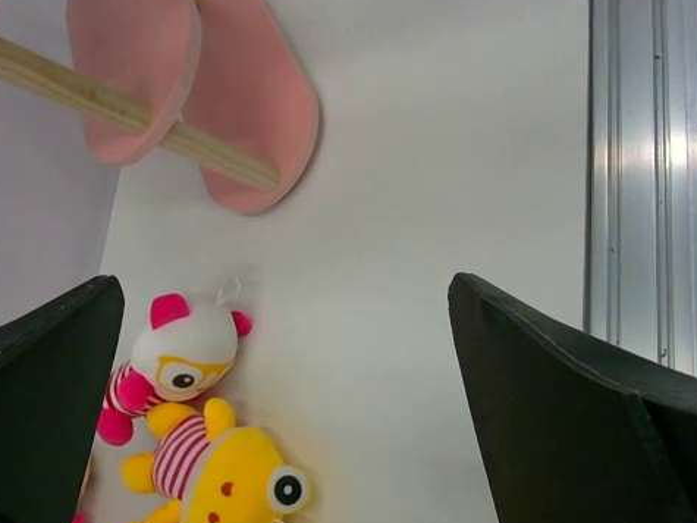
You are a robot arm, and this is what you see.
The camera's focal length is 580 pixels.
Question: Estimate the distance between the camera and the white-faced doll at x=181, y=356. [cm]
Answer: 54.8 centimeters.

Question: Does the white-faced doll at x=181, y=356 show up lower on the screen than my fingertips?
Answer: Yes.

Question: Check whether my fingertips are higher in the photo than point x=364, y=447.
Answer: Yes.

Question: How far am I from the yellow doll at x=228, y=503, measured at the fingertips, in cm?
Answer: 39.9 centimeters.

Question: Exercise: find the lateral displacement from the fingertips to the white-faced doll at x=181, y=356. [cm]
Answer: 9.6 centimeters to the left.

